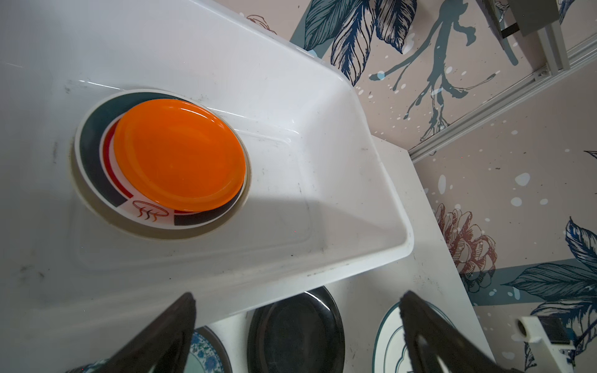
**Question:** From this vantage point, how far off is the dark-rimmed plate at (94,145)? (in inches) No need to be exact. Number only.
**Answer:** 8

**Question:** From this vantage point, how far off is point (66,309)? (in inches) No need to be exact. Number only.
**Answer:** 7

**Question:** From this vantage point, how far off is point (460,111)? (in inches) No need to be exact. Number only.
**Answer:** 27

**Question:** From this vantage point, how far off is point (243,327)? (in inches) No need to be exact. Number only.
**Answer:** 10

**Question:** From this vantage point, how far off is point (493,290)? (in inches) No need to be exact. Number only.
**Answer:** 24

